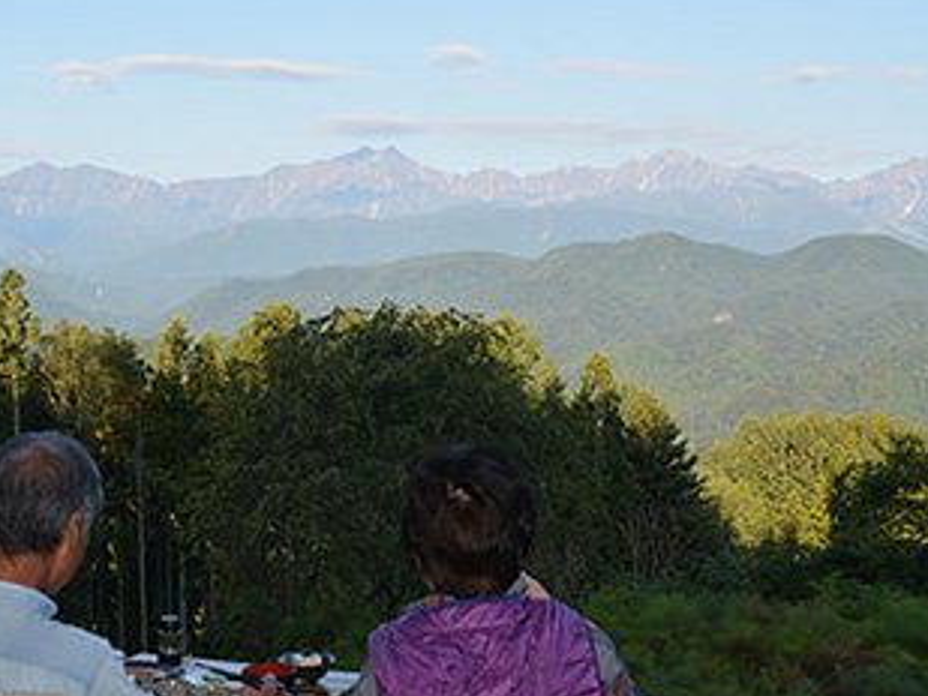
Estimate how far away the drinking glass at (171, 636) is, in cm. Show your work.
Edges: (171, 612), (171, 666)
Physical span ≈ 10.6 cm
Span in the image = 666 - 612 = 54 px
Focal length ≈ 1570 px
Distance = focal length * physical span / span in the image = 1570 * 10.6 / 54 = 308.2 cm
